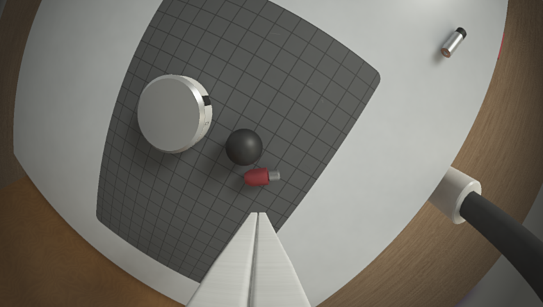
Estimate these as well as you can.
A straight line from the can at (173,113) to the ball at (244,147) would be 81mm long.
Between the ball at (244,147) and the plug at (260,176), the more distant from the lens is the plug.
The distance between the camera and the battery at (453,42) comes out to 175mm.
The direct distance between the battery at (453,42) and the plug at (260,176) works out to 324mm.
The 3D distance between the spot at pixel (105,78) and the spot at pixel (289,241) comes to 353mm.
